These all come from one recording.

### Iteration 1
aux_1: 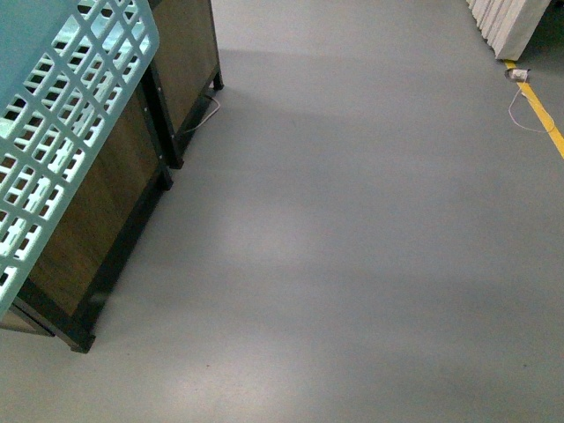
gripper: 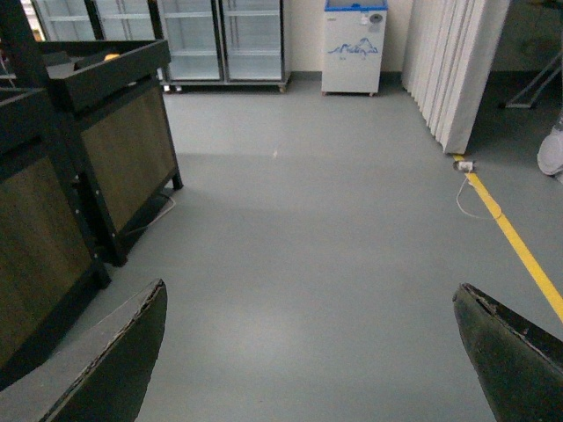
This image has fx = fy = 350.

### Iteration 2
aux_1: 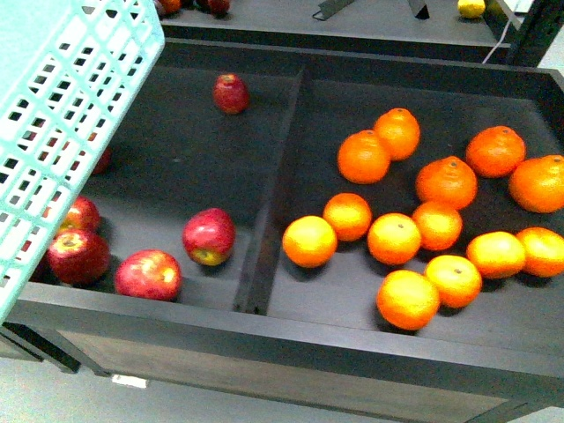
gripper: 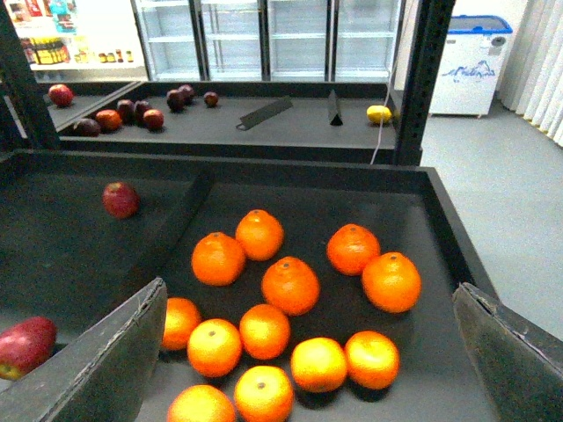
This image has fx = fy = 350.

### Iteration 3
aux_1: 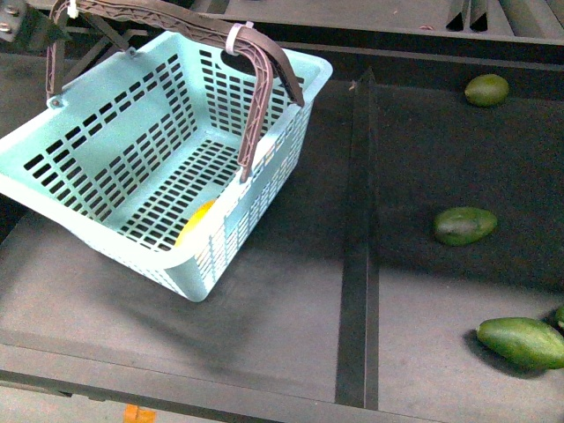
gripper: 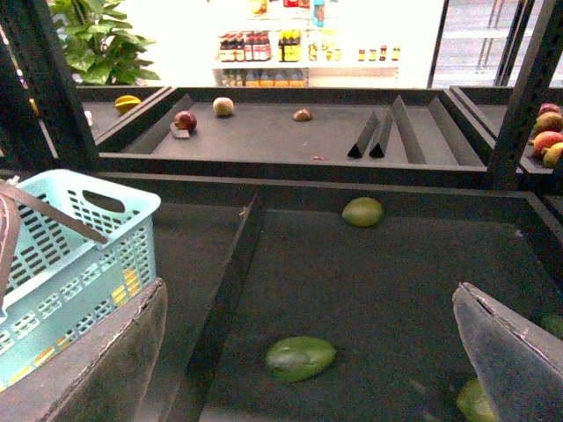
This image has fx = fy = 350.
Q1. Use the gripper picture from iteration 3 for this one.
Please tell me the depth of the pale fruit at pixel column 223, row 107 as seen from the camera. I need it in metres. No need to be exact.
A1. 1.40

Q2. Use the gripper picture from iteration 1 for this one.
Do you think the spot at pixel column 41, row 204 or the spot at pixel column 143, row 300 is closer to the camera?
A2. spot at pixel column 143, row 300

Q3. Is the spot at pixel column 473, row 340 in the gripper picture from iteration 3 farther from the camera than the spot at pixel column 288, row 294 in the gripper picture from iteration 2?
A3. No

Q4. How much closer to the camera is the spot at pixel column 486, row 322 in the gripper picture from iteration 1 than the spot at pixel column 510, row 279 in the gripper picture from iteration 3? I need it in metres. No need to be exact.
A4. 0.58

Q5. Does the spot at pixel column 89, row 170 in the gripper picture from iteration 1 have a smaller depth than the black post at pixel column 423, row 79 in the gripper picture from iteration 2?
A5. No

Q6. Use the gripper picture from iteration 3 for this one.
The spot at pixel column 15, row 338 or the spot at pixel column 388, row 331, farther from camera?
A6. spot at pixel column 388, row 331

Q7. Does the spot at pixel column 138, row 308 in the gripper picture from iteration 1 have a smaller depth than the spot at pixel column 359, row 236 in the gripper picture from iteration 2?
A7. Yes

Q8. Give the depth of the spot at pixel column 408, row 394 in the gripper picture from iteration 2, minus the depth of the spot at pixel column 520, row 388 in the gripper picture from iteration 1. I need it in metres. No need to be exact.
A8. 0.39

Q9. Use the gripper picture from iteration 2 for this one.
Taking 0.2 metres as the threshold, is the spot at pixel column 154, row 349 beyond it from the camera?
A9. No

